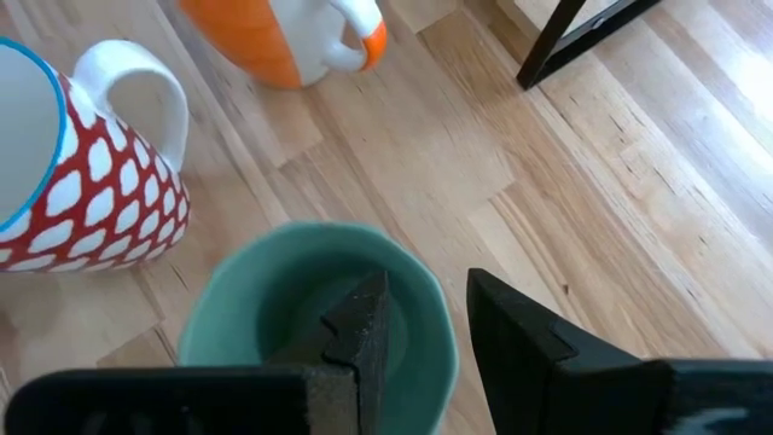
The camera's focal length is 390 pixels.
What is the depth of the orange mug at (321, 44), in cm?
19.0
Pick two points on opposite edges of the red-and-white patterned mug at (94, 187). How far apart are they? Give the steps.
Physical span ≈ 9.6 cm
Edges: (94, 45), (94, 270)
Span in pixels = 270 − 45 = 225 px
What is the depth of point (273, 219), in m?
0.23
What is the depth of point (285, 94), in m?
0.25
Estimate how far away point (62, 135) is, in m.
0.13
